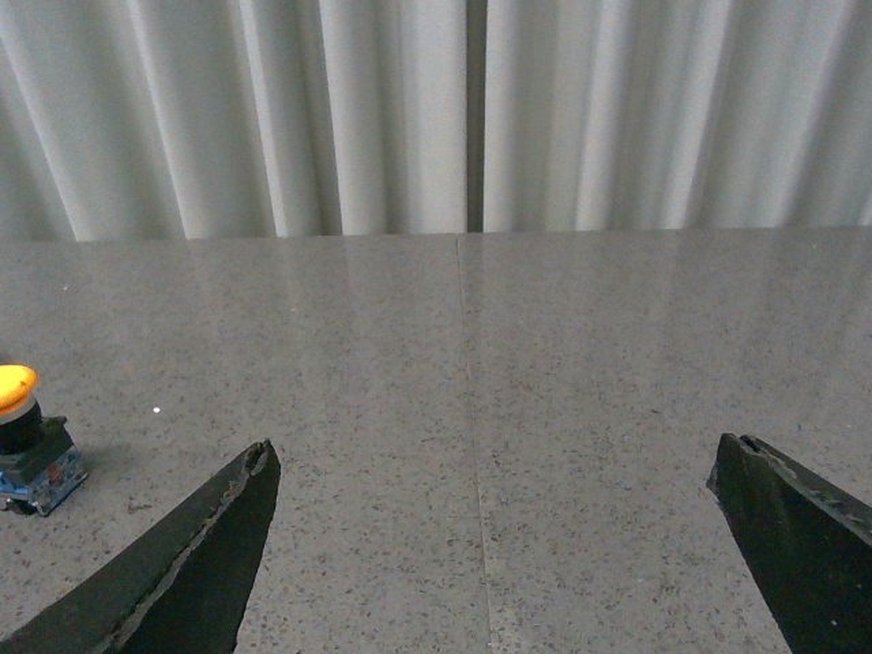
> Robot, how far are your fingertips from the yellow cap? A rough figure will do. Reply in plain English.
Right now, the yellow cap is 11 in from the gripper tips.
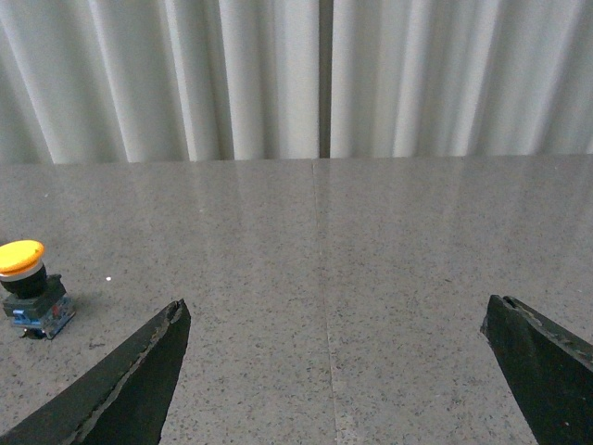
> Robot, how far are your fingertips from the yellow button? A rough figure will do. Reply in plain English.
Right now, the yellow button is 11 in from the gripper tips.
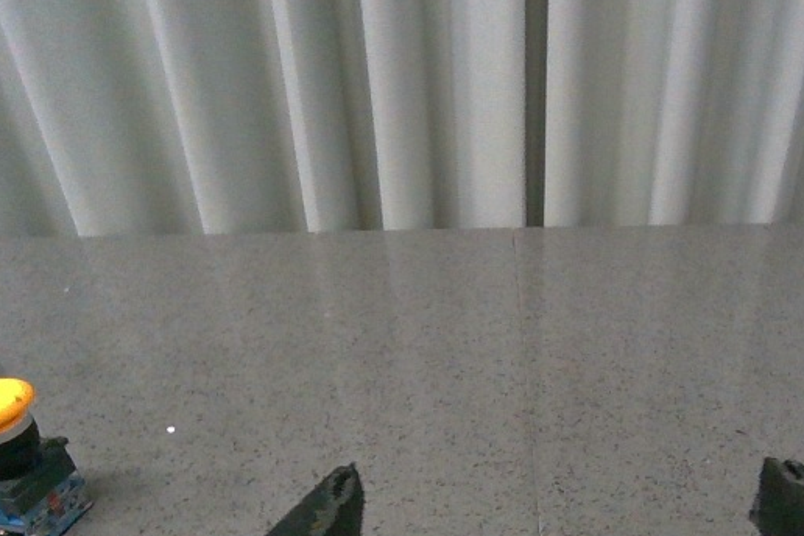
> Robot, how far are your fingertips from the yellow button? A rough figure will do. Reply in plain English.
Right now, the yellow button is 11 in from the gripper tips.
